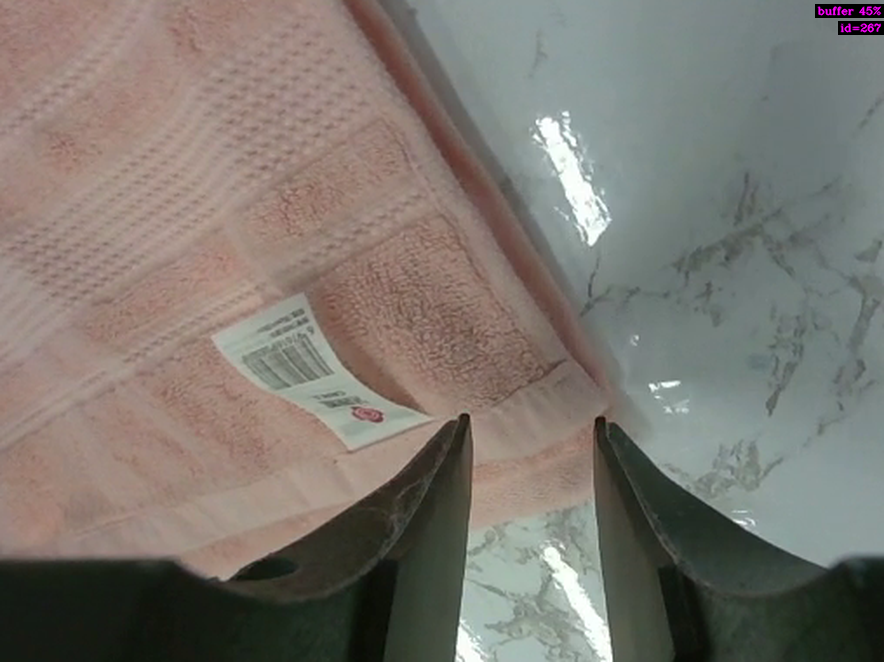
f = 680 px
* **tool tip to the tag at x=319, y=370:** 2.3 inches.
